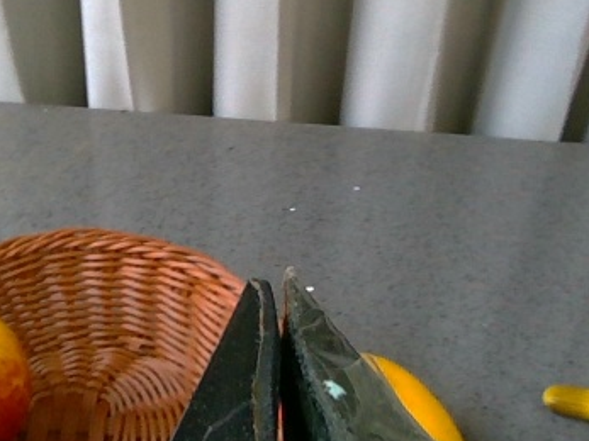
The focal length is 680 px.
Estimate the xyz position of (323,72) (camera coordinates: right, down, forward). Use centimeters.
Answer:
(2.8, -14.8, 67.5)

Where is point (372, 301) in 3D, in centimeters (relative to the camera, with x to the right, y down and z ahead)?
(5.2, 5.4, 47.9)

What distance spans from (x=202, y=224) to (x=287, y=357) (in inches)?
17.71

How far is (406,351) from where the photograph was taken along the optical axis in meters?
0.45

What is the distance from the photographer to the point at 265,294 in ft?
0.32

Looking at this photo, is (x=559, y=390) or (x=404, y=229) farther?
(x=404, y=229)

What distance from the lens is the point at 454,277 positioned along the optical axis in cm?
50.8

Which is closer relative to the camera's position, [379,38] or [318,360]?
[318,360]

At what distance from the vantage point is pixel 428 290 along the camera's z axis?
1.617 feet

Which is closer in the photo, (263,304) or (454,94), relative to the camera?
(263,304)

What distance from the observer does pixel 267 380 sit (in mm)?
78

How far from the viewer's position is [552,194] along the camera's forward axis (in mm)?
610

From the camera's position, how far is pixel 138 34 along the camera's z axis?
2.008 ft

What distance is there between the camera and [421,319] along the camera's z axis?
1.543 feet

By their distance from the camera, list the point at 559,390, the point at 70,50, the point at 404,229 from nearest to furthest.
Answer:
the point at 559,390 → the point at 404,229 → the point at 70,50

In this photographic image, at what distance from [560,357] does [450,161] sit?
0.23 metres

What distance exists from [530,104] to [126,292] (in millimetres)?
446

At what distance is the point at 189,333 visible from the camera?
0.38 metres

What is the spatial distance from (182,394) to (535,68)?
453 mm

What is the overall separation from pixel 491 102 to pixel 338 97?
149mm

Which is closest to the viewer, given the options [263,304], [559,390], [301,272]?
[263,304]

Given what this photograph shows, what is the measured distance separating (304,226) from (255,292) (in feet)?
1.46

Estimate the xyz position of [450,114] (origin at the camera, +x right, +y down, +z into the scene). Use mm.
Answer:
(154, -107, 693)
